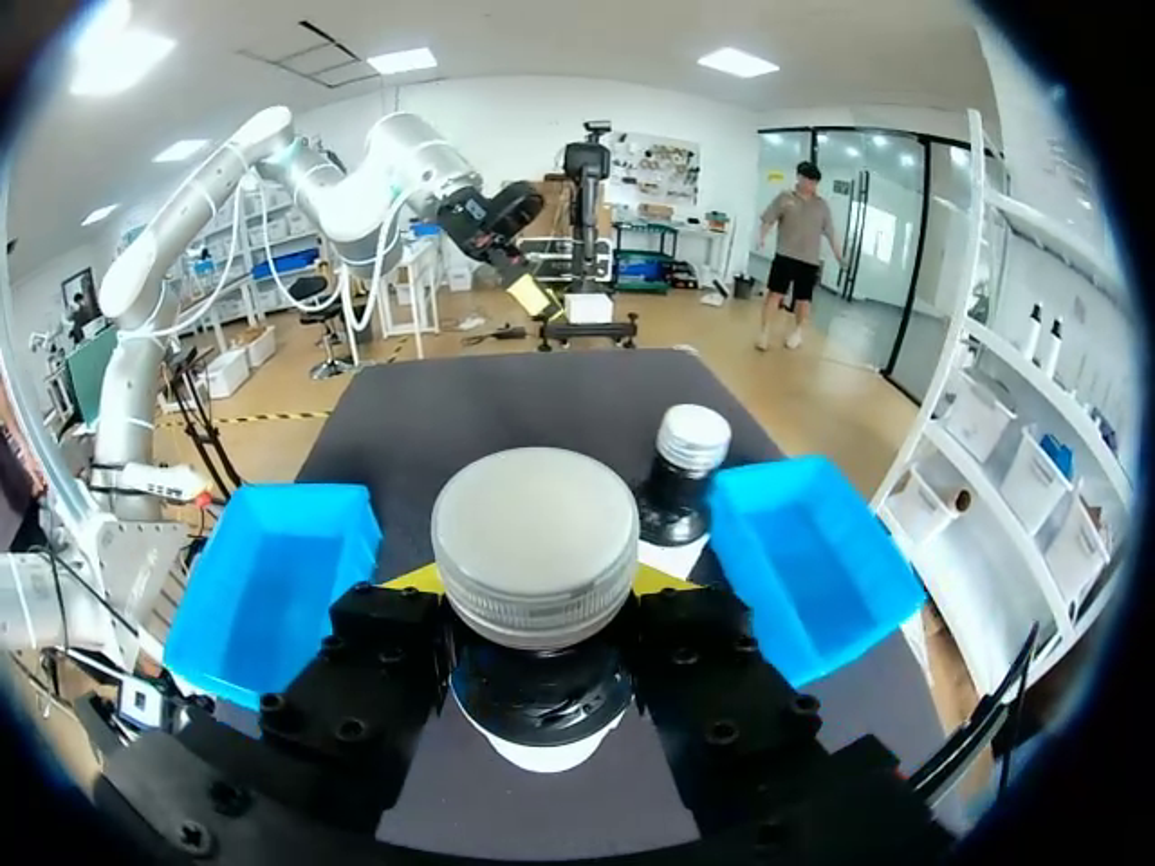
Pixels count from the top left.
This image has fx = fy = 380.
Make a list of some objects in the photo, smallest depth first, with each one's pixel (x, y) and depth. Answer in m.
- blue plastic bin: [822, 581], 0.306 m
- black office chair: [305, 287], 2.086 m
- white storage bin: [257, 352], 2.285 m
- white storage bin: [277, 228], 3.083 m
- cardboard box: [554, 219], 3.442 m
- pegboard: [645, 168], 3.540 m

